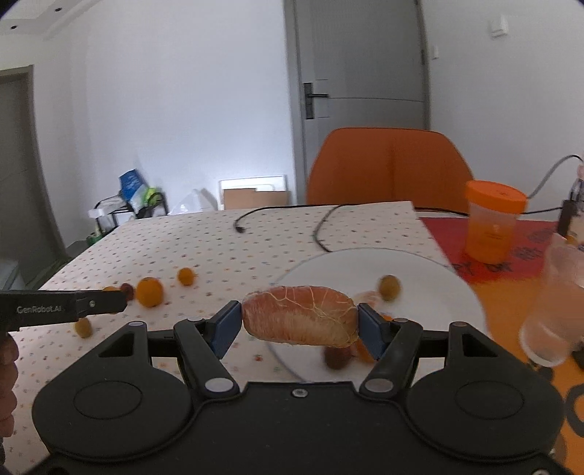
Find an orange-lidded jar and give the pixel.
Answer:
(493, 227)

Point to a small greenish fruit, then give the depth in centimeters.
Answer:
[389, 287], 27.7 centimeters

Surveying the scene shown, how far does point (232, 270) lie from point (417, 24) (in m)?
1.847

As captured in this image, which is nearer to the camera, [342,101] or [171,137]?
[342,101]

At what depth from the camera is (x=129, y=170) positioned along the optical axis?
5.899 feet

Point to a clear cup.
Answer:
[555,307]

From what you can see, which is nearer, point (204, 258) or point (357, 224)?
point (204, 258)

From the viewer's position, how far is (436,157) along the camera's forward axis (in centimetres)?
67.4

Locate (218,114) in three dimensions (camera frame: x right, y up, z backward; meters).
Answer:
(-0.539, 0.830, -1.598)

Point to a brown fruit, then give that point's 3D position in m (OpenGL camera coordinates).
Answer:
[335,358], at (0.029, -0.098, -0.214)

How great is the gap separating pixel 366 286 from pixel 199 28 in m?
1.942

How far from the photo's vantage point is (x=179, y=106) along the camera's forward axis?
1.574 meters

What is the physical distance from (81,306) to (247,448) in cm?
15.5

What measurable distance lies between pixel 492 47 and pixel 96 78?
8.487 feet

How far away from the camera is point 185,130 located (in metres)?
1.652

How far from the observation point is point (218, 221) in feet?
1.795

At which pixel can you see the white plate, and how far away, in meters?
(431,270), 0.282 meters

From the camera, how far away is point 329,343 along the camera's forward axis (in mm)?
127

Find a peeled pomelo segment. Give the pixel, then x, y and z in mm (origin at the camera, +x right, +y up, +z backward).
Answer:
(299, 320), at (0, -38, -126)

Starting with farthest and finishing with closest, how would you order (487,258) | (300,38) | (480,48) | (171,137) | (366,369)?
(171,137), (300,38), (480,48), (487,258), (366,369)

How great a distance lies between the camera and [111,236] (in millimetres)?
529

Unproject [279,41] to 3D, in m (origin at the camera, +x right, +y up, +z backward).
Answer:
(-0.132, 1.241, -1.364)

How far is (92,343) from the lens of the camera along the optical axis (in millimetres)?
238
